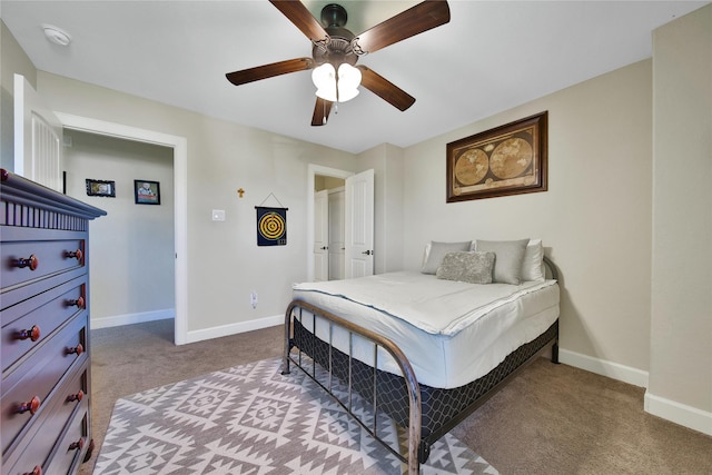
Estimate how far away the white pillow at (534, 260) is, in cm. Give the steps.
Opposite edges: (533, 239), (532, 281)
Actual size ~ 36.9 cm
Apparent size = sqrt((533 - 532)**2 + (281 - 239)**2) = 42 px
Focal length ~ 270 px
Depth = focal length * actual size / apparent size = 270 * 36.9 / 42 = 237.2 cm
